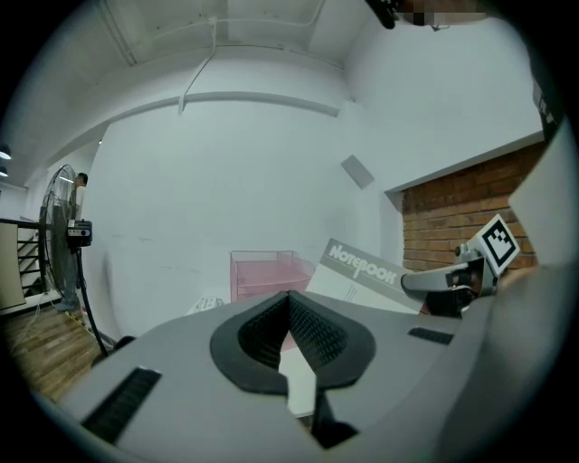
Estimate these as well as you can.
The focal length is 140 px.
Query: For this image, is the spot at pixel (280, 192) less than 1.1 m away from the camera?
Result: Yes.
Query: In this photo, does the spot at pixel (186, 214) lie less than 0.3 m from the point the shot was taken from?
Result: No.
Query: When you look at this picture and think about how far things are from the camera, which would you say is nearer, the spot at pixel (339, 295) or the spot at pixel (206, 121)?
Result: spot at pixel (339, 295)
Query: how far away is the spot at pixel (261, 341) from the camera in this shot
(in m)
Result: 0.071
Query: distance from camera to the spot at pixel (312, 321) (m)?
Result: 0.076
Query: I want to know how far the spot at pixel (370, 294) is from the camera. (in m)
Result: 0.192
